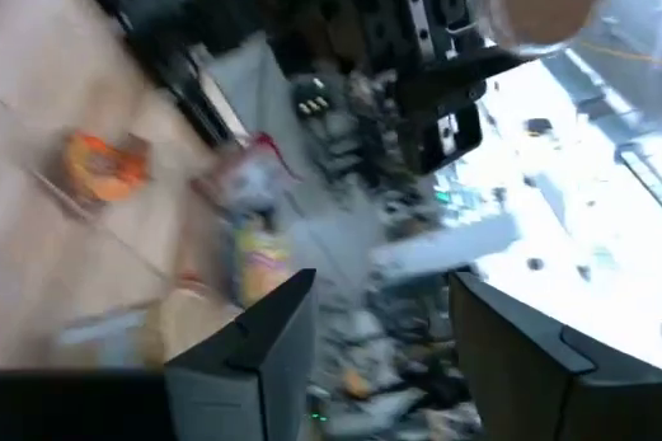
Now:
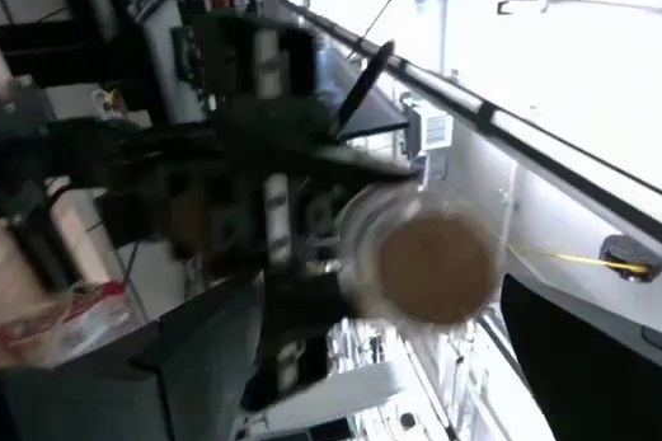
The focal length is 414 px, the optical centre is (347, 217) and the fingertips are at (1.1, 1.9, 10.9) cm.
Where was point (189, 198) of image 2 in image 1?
[344, 15]
